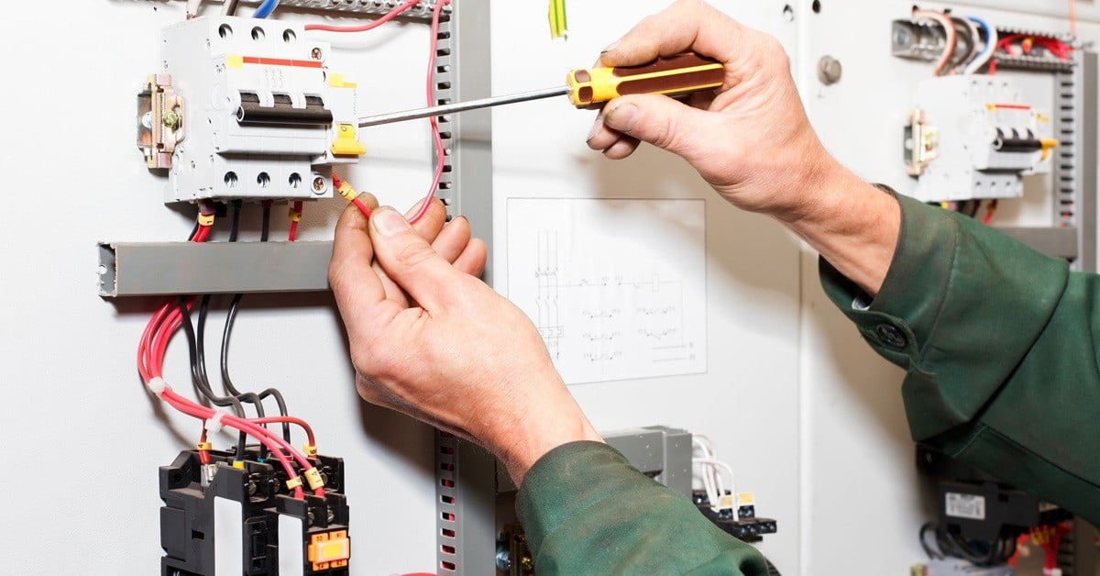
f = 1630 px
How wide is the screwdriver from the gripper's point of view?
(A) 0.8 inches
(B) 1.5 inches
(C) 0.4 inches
(A)
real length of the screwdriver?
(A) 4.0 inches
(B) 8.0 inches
(B)
